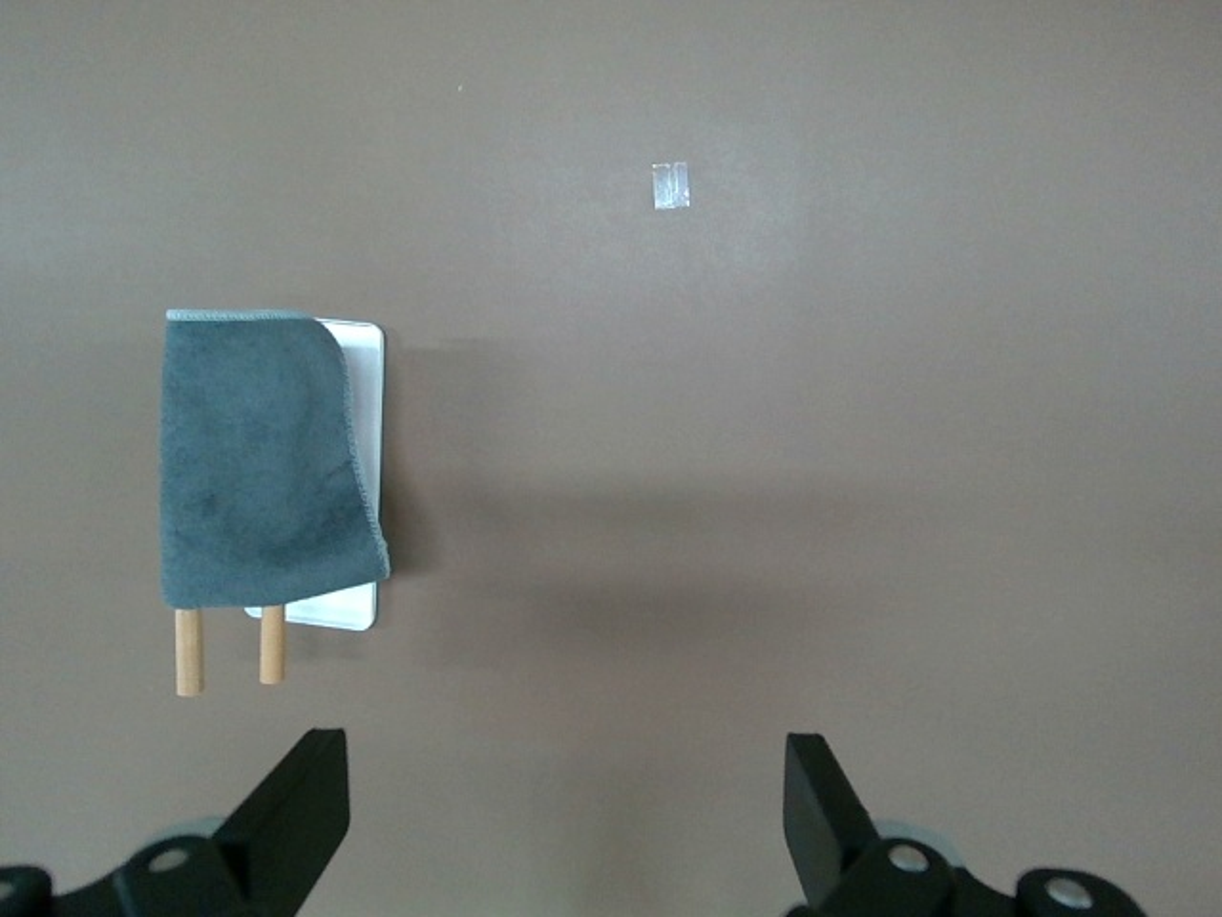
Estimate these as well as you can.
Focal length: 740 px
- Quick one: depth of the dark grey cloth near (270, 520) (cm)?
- 45.9 cm
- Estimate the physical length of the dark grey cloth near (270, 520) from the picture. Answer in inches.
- 7.1 in
